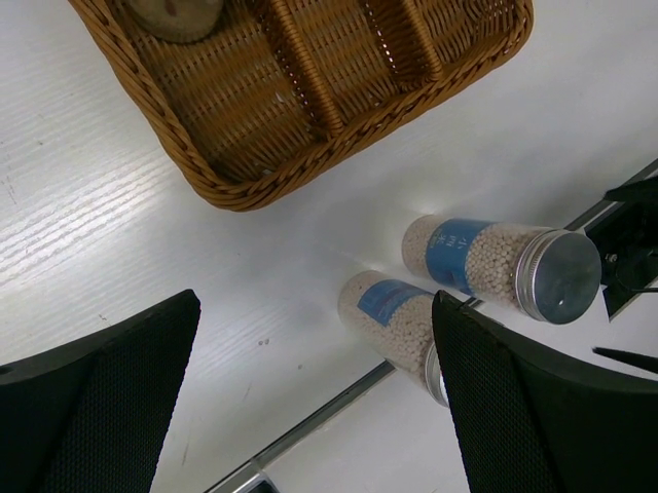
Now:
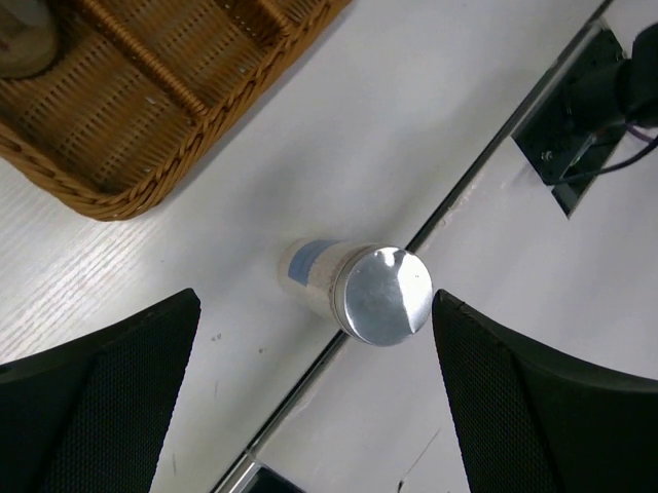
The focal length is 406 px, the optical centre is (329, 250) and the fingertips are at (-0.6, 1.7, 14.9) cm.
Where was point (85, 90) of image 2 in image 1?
[225, 70]
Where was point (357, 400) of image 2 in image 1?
[373, 439]
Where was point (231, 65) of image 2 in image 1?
[363, 87]
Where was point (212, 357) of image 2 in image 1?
[255, 360]
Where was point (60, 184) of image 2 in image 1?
[189, 159]
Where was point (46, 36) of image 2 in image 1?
[211, 11]
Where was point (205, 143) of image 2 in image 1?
[333, 160]
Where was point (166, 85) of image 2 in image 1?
[309, 87]
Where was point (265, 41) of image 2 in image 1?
[403, 77]
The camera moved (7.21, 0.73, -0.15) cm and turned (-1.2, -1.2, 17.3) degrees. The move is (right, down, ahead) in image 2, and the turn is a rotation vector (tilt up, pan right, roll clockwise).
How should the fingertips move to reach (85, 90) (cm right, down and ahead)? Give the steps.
Same point in image 1: (225, 70)
Lens distortion: small
Corrected for the turn = (225, 70) rotated by (1.2, 1.2, -17.3) degrees = (183, 99)
Parallax in x = 183 - 85 = 98 px
Pixels from centre = 183 - 329 = -146 px
Depth = (focal length * move right - pixels from centre * move ahead) / parallax = (406 * 7.21 - (-146) * (-0.15)) / 98 = (2927.26 - 21.9) / 98 = 2905.36 / 98 = 29.6 cm
Right of the camera: about -18.0 cm
Down from the camera: about -11.9 cm
From the fingertips = (right, down, depth) - fingertips = (-18.0, -11.9, 29.6) - (-0.6, 1.7, 14.9) = (-17.4, -13.6, 14.7) cm
If I closed now, would that point be between the fingertips? no
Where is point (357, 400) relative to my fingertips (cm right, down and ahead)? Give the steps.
Same point in image 1: (373, 439)
Lens distortion: small
Corrected for the turn = (373, 439) rotated by (1.2, 1.2, -17.3) degrees = (434, 407)
Parallax in x = 434 - 357 = 77 px
Pixels from centre = 434 - 329 = 105 px
Depth = (focal length * move right - pixels from centre * move ahead) / parallax = (406 * 7.21 - 105 * (-0.15)) / 77 = (2927.26 - (-15.75)) / 77 = 2943.01 / 77 = 38.2 cm
Right of the camera: about 2.7 cm
Down from the camera: about 14.3 cm
From the fingertips = (right, down, depth) - fingertips = (2.7, 14.3, 38.2) - (-0.6, 1.7, 14.9) = (3.3, 12.6, 23.3) cm
If I closed now, would that point be between the fingertips? no
